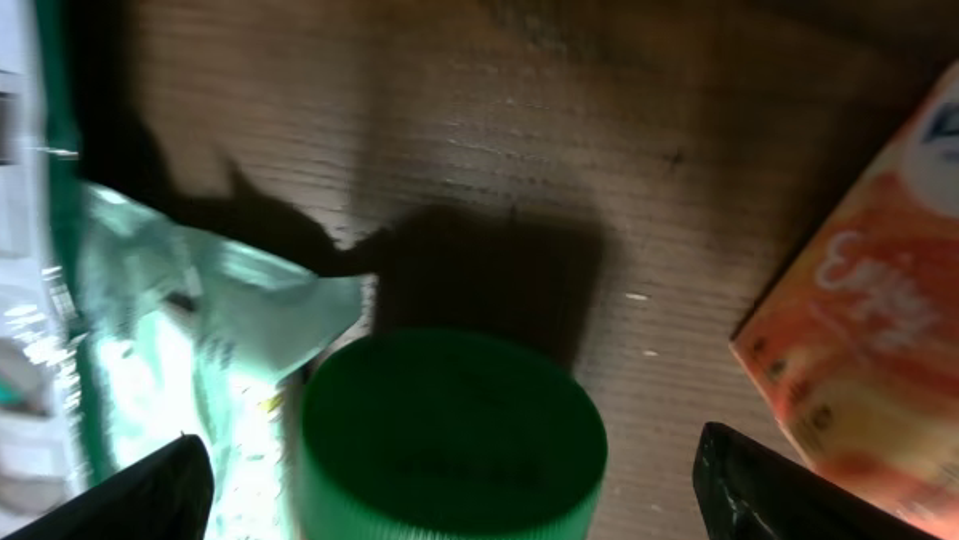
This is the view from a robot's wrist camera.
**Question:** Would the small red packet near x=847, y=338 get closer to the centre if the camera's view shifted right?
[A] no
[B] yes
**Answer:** B

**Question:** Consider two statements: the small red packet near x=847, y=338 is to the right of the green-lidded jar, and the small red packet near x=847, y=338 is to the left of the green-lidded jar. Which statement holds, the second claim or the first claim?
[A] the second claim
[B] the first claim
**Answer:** B

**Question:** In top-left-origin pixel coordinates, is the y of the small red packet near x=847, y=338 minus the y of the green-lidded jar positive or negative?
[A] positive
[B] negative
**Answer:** B

